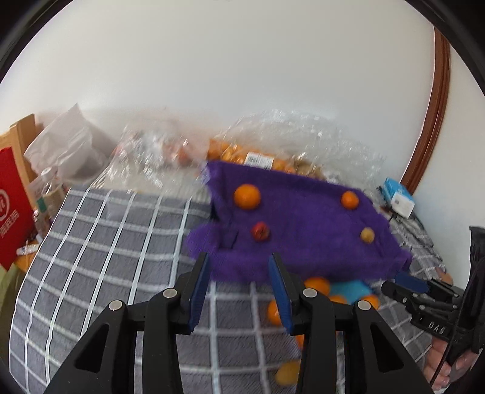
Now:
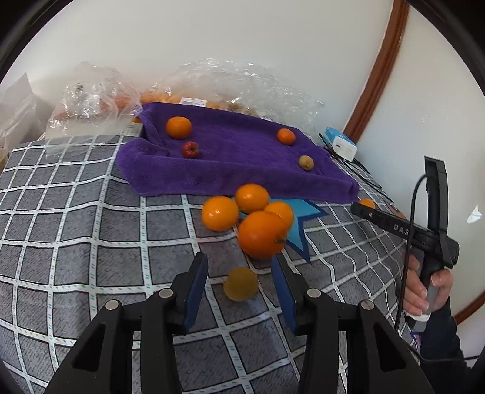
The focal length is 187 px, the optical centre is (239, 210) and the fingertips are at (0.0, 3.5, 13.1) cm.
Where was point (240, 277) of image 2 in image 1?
[293, 366]
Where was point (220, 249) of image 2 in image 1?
[279, 340]
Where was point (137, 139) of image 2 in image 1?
[207, 224]
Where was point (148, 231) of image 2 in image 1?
[218, 319]
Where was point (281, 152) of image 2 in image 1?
[344, 223]
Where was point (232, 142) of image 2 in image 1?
[298, 214]
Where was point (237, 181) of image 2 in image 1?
[304, 274]
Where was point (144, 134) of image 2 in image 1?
[214, 211]
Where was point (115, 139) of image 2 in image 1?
[181, 206]
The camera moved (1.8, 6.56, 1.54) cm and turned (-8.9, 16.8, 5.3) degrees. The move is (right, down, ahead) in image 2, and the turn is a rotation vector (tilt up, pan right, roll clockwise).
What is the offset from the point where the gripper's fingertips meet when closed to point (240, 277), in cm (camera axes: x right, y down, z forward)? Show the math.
Match in image 1: (293, 366)
Lens distortion: too large to triangulate
Depth ≈ 12.3 cm
Right of the camera ≈ 0.1 cm
Down from the camera ≈ 4.6 cm
From the fingertips = (right, down, depth) − fingertips = (0.1, 4.6, 12.3) − (0.0, 3.5, 13.1) = (0.1, 1.1, -0.8) cm
If I closed now, would that point be between the fingertips? yes
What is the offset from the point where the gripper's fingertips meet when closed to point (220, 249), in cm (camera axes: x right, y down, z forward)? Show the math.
Match in image 1: (279, 340)
Lens distortion: too large to triangulate
Depth ≈ 15.2 cm
Right of the camera = (x − centre x) × depth / focal length = (220 − 239) × 15.2 / 187 = -1.5 cm
Down from the camera = (y − centre y) × depth / focal length = (249 − 210) × 15.2 / 187 = 3.2 cm
From the fingertips = (right, down, depth) − fingertips = (-1.5, 3.2, 15.2) − (0.0, 3.5, 13.1) = (-1.5, -0.3, 2.1) cm
If I closed now, would that point be between the fingertips? no
